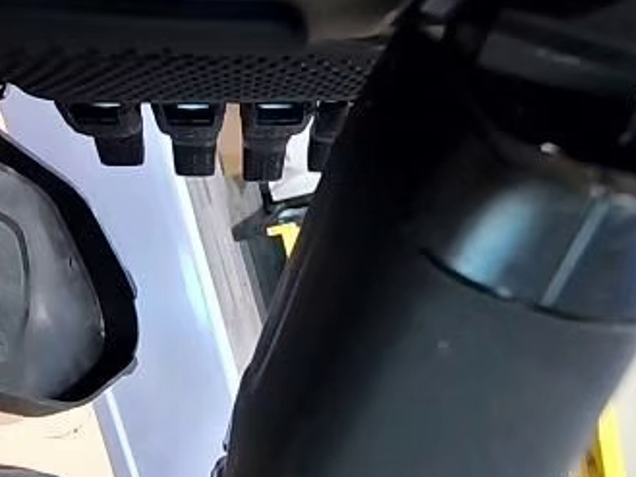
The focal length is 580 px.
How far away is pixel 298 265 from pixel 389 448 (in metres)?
0.023

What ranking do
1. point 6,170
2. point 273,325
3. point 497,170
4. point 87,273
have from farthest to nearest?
point 87,273
point 6,170
point 273,325
point 497,170

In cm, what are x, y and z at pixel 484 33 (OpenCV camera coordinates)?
(1.4, -1.8, 5.3)

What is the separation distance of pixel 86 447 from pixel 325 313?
319 mm

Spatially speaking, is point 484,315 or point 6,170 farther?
point 6,170

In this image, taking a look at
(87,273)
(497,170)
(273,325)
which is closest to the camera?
(497,170)

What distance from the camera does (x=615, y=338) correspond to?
0.062 m

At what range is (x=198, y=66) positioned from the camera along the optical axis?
8.1cm

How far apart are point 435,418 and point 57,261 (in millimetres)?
293

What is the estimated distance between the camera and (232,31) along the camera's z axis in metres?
0.060

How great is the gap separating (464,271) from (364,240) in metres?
0.010

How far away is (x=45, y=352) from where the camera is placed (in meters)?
0.291

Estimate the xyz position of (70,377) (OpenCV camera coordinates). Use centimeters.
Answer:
(-13.6, 7.7, 30.8)

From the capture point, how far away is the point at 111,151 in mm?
152

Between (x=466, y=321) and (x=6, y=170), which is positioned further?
(x=6, y=170)

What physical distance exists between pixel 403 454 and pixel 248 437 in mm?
22

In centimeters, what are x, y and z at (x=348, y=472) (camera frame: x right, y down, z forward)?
(0.3, 2.8, 7.1)

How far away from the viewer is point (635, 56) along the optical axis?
2.09 inches

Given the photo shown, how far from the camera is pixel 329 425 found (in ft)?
0.227

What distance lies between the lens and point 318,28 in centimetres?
6.0

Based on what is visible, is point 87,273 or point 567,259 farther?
point 87,273

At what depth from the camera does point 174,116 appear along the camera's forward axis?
0.410ft

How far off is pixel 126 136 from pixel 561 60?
4.27 inches
